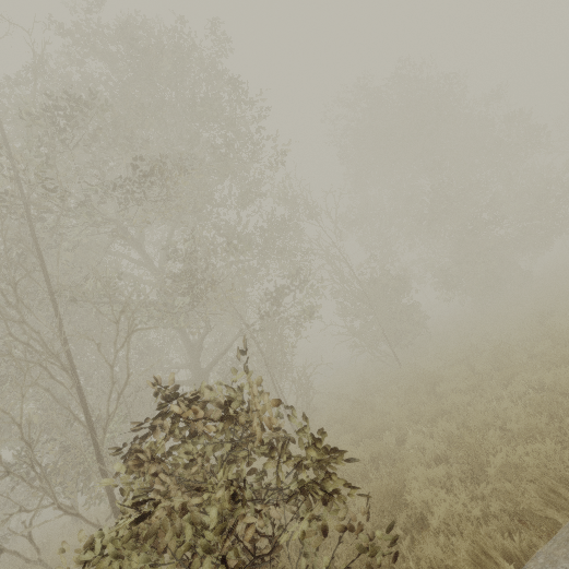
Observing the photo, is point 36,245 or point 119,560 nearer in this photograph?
point 119,560

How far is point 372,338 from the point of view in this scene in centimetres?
2094

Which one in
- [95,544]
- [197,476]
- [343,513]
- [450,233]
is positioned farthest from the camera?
[450,233]

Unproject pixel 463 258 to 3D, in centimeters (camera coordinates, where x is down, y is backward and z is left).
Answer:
(-180, -2318, -1185)

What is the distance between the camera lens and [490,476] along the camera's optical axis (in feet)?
18.1

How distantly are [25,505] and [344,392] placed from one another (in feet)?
45.8

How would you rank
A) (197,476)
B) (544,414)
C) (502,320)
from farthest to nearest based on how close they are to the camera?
(502,320) → (544,414) → (197,476)

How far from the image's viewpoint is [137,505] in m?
3.12

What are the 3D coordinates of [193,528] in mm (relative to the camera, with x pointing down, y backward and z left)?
(2365, -3523, 887)

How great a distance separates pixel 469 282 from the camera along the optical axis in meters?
21.1

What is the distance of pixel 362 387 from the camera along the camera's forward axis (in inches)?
634

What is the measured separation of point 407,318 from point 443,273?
510cm

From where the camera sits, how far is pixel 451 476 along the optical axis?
231 inches

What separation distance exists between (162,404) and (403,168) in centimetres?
2984

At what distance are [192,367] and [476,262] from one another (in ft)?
57.7

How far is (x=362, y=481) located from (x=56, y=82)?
681 inches

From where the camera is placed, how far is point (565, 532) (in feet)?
11.6

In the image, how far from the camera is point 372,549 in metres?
3.77

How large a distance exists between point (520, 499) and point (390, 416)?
214 inches

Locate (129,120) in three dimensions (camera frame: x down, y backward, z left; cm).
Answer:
(-624, -1291, 588)

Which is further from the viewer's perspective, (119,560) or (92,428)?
(92,428)

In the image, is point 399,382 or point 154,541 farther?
point 399,382

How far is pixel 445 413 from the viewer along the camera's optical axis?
8.62 m
